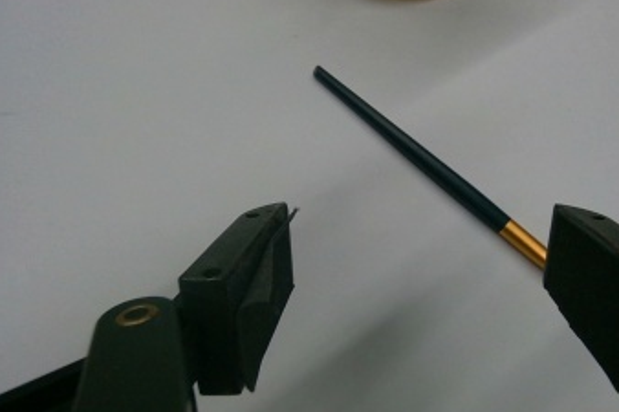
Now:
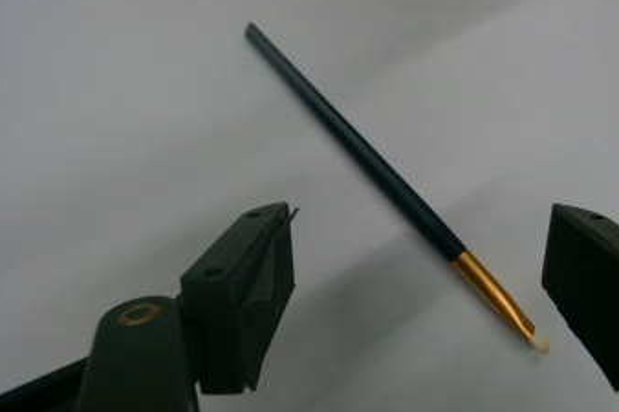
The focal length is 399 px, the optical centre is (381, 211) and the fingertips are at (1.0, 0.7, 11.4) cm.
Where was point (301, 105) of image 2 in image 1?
[363, 124]
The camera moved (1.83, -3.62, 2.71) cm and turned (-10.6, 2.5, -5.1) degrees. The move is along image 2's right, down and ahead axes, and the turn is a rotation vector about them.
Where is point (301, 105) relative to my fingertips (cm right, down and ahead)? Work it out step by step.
Same point in image 1: (363, 124)
Lens distortion: small
Corrected for the turn = (363, 124) rotated by (10.6, -2.5, 5.1) degrees = (356, 40)
Shift in y = 40 - 105 = -65 px
Pixels from centre = 40 - 211 = -171 px
Depth = (focal length * move down - pixels from centre * move ahead) / shift = (399 * (-3.62) - (-171) * 2.71) / (-65) = (-1444.38 - (-463.41)) / (-65) = -980.97 / (-65) = 15.1 cm
Right of the camera = (x - centre x) * depth / focal length = (301 - 381) * 15.1 / 399 = -3.0 cm
Down from the camera = (y - centre y) * depth / focal length = (105 - 211) * 15.1 / 399 = -4.0 cm
Offset = (right, down, depth) - fingertips = (-3.0, -4.0, 15.1) - (1.0, 0.7, 11.4) = (-4.0, -4.7, 3.7) cm
Between the fingers? no
